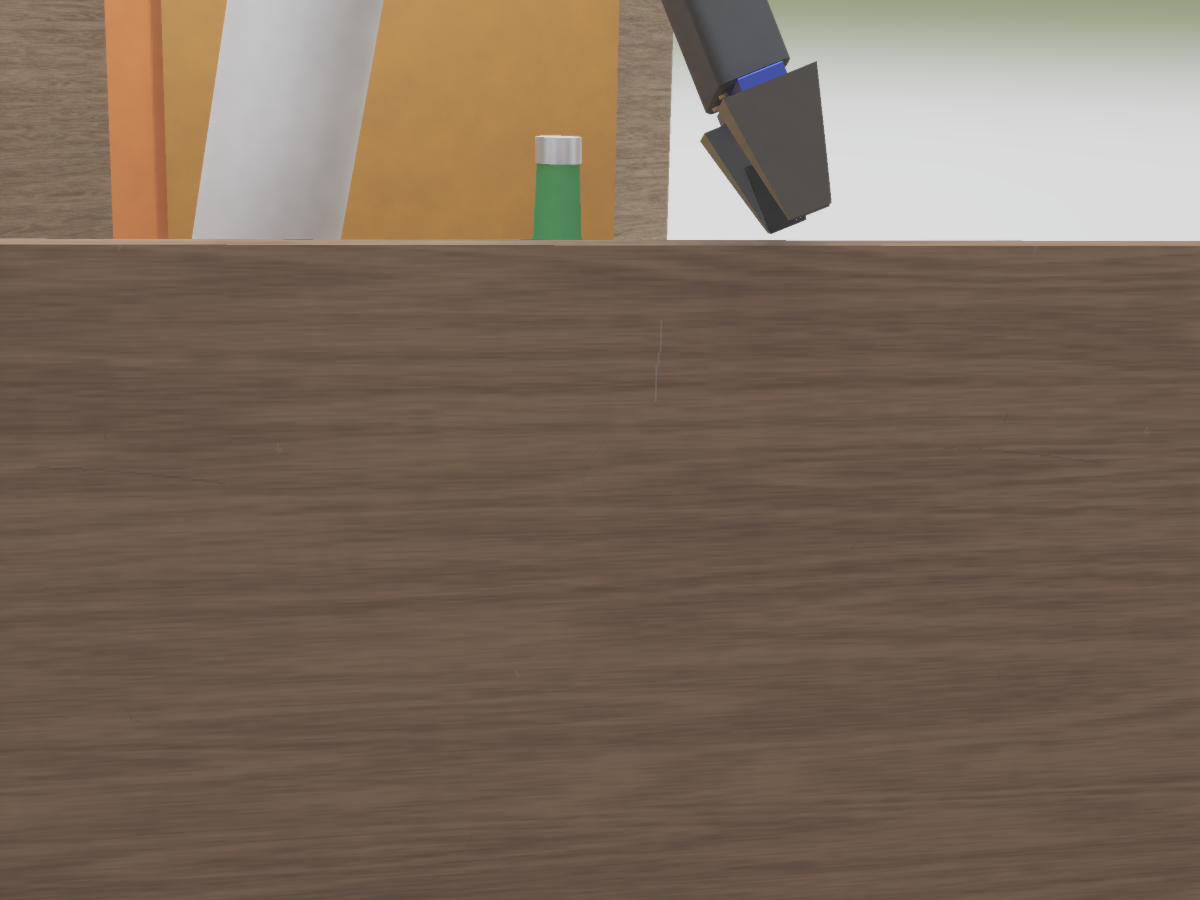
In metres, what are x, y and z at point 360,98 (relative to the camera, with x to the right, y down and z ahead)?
(-0.110, -0.161, 0.819)

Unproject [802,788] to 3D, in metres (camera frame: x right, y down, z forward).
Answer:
(0.084, 0.141, 0.742)

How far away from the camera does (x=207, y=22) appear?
8.212 feet

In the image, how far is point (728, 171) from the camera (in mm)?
712

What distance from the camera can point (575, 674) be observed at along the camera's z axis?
28.05 inches

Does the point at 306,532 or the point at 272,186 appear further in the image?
the point at 272,186

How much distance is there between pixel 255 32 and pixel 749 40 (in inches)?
10.17

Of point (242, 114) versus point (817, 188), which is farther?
point (242, 114)

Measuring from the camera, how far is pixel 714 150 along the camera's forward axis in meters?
0.713

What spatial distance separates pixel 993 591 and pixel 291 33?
38.6 cm

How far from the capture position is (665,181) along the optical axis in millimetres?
6612

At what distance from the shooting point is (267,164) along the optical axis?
80.4 cm

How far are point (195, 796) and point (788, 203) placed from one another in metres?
0.321

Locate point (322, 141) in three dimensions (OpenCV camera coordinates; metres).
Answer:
(-0.126, -0.140, 0.808)

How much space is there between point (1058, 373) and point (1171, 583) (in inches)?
4.26

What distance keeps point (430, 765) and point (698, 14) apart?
308 mm

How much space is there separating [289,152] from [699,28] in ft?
0.795

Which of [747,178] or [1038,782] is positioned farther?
[1038,782]

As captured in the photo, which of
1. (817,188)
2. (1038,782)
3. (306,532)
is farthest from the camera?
(1038,782)

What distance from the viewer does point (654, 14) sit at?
640.1 cm

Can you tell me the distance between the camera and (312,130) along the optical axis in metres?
0.803

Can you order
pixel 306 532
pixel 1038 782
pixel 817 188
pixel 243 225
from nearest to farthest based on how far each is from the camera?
pixel 817 188
pixel 306 532
pixel 1038 782
pixel 243 225

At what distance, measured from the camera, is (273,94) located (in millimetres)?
793
